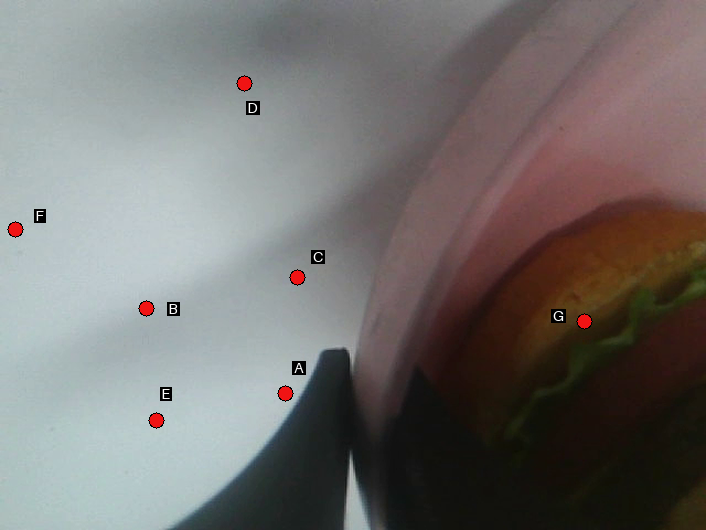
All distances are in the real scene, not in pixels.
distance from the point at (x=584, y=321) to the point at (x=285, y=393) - 103 mm
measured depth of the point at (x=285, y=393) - 178 mm
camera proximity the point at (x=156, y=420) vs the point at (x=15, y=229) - the point at (x=15, y=229)
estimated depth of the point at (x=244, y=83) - 130 mm
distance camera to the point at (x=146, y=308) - 150 mm
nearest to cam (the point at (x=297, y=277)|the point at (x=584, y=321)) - the point at (x=584, y=321)
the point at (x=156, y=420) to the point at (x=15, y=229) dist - 71 mm
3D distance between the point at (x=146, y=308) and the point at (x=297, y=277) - 42 mm
